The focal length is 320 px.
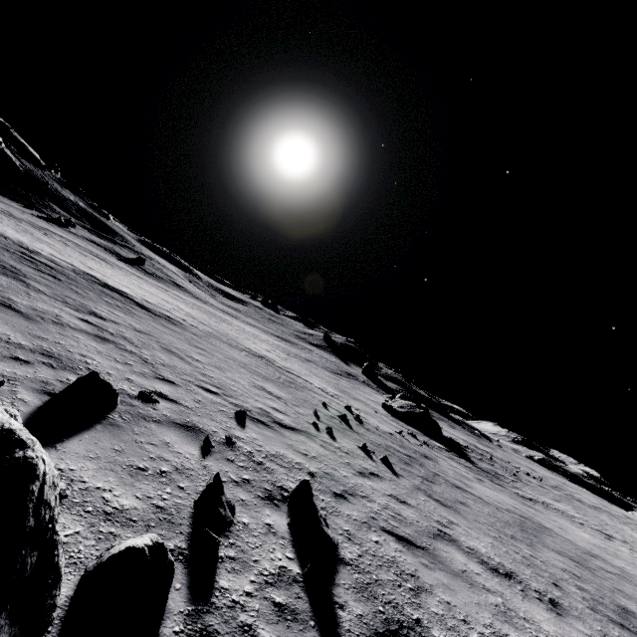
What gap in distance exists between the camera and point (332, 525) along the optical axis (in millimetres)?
4906

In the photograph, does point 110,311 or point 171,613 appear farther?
point 110,311

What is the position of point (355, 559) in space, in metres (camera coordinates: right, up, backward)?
(0.51, -3.28, -4.33)

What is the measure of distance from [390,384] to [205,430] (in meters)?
69.5

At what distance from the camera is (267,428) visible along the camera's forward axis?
770 cm

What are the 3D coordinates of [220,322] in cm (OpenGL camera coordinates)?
(-873, -40, -2838)

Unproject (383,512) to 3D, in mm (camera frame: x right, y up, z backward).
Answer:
(1309, -3887, -6395)

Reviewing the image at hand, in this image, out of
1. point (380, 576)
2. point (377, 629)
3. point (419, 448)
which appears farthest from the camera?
point (419, 448)

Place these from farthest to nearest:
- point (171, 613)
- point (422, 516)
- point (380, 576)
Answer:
point (422, 516), point (380, 576), point (171, 613)

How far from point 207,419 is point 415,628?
4.58 meters

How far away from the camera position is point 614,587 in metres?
9.54

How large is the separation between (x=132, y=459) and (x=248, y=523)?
1.64 meters

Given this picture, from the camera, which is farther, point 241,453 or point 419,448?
point 419,448

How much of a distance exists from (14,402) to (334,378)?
34.0 m

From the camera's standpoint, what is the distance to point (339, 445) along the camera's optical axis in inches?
376

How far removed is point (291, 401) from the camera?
1197 cm

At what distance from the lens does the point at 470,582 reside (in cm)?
536

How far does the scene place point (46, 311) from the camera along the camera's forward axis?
773 centimetres

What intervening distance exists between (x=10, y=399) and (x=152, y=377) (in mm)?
3195

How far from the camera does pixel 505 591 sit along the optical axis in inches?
224

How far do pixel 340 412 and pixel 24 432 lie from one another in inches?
569

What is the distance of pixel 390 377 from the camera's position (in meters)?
78.5

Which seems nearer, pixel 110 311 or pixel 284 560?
pixel 284 560
